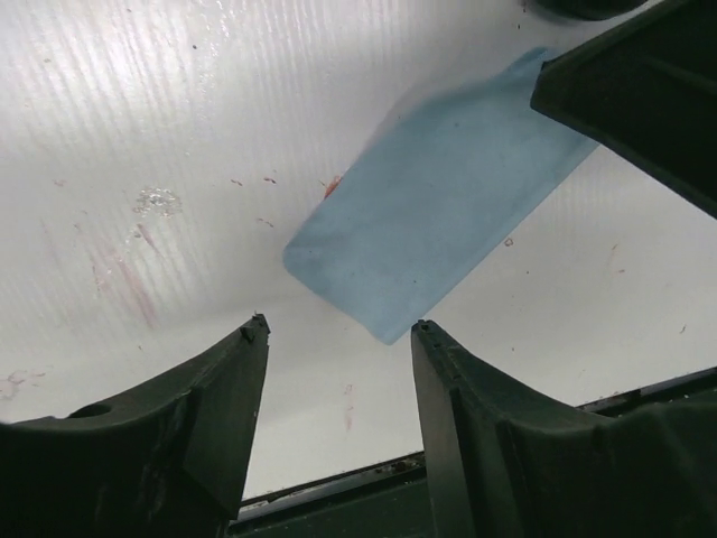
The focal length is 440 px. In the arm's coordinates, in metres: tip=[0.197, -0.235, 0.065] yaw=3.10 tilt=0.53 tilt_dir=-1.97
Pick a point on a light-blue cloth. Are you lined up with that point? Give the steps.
Light-blue cloth: pixel (439, 191)
Spot straight below the gripper: (323, 273)
Offset right in the image ≈ 0.053 m
Offset up in the image ≈ 0.035 m
Image right, in the arm's axes = (cos(yaw), sin(yaw)) = (cos(3.10), sin(3.10)) = (-0.999, 0.042)
Image up, in the arm's axes = (-sin(yaw), cos(yaw)) = (-0.042, -0.999)
Move = offset right · image right + offset up · image up = 0.053 · (-0.999, 0.042) + 0.035 · (-0.042, -0.999) = (-0.054, -0.033) m
New position = tip + move = (0.197, -0.235) + (-0.054, -0.033) = (0.143, -0.268) m
Length of the move = √((-0.054)² + (-0.033)²) = 0.063 m
Lined up (within 0.02 m)? 0.063 ≥ 0.02, so no
